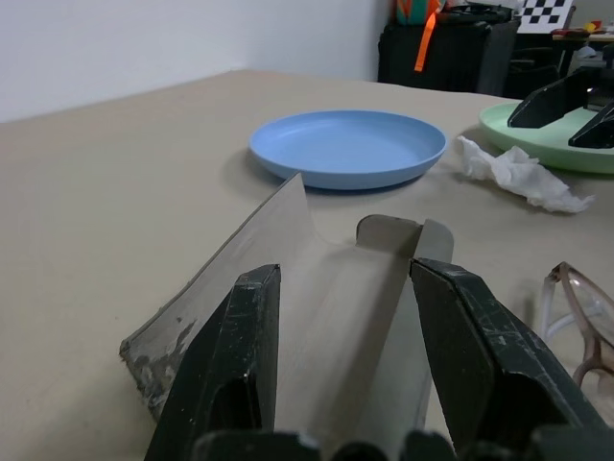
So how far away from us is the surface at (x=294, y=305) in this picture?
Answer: 19.0 cm
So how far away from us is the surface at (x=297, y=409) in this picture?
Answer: 14.2 cm
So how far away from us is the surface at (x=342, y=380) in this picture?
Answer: 15.3 cm
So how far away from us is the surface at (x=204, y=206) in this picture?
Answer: 29.1 cm
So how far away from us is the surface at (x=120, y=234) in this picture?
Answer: 25.9 cm
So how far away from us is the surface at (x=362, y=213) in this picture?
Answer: 27.5 cm
